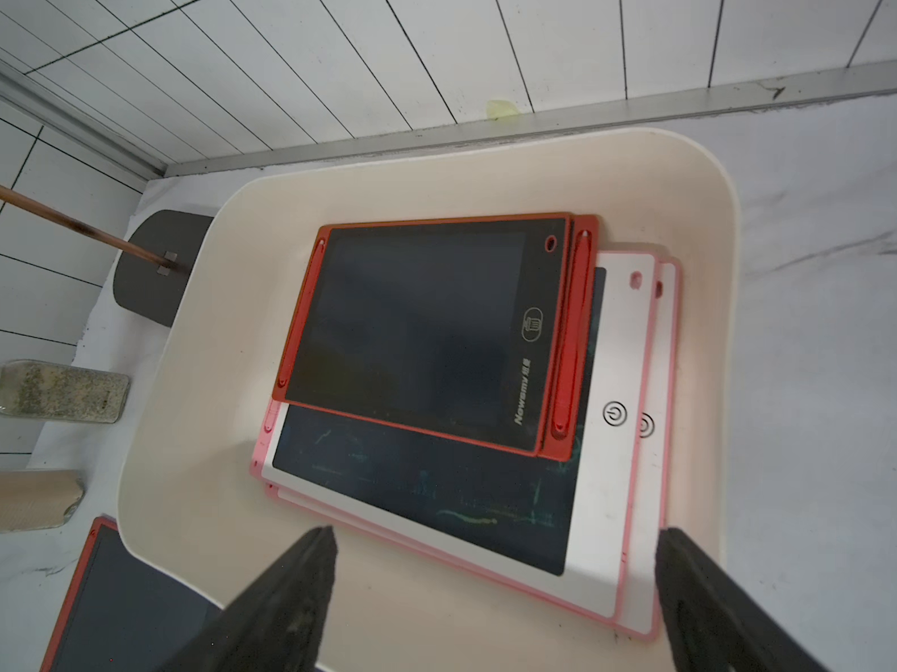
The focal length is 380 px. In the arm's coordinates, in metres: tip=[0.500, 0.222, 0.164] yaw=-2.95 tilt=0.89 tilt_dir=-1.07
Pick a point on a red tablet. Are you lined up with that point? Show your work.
Red tablet: at (438, 329)
Where the gripper would land, going straight down: (579, 519)
Gap right in the image: about -0.089 m
Gap up in the image: about 0.111 m
Image right, in the arm's axes = (cos(yaw), sin(yaw)) = (cos(-2.95), sin(-2.95)) = (-0.982, -0.190)
Image up, in the arm's axes = (-sin(yaw), cos(yaw)) = (0.190, -0.982)
Move = gap right * image right + gap up * image up = -0.089 * (-0.982, -0.190) + 0.111 * (0.190, -0.982) = (0.108, -0.092) m
Goal = tip + move = (0.500, 0.222) + (0.108, -0.092) = (0.608, 0.130) m
Length of the move = sqrt(0.108^2 + (-0.092)^2) = 0.142 m
Lined up (within 0.02 m)? 0.142 >= 0.02, so no
